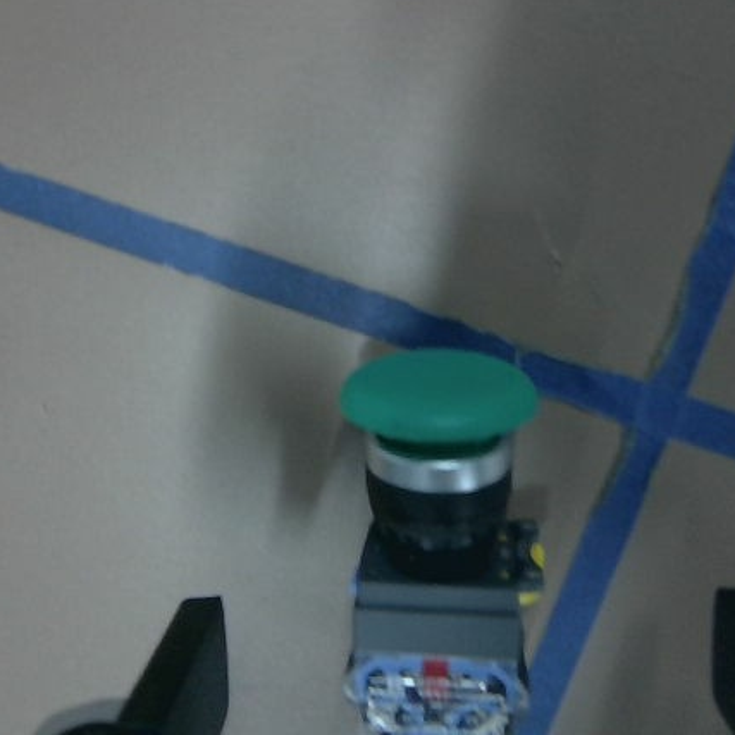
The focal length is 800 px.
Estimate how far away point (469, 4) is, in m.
0.165
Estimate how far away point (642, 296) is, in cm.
17.1
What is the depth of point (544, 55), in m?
0.165
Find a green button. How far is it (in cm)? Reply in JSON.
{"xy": [432, 398], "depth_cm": 14.9}
